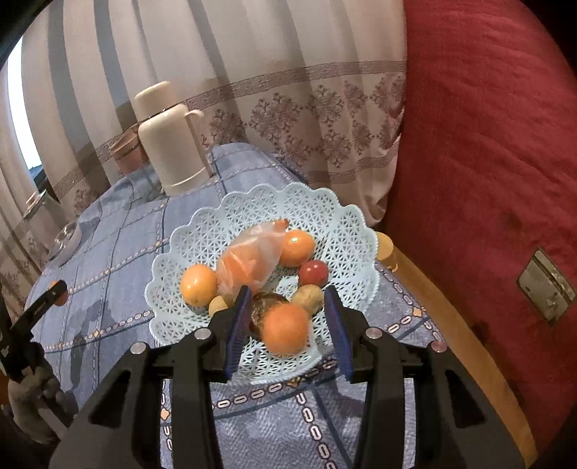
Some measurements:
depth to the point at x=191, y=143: 40.0 centimetres
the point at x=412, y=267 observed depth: 99.0 centimetres
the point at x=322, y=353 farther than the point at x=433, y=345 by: 6.0 centimetres
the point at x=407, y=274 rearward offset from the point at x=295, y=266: 74.9 centimetres
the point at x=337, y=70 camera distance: 56.7 centimetres
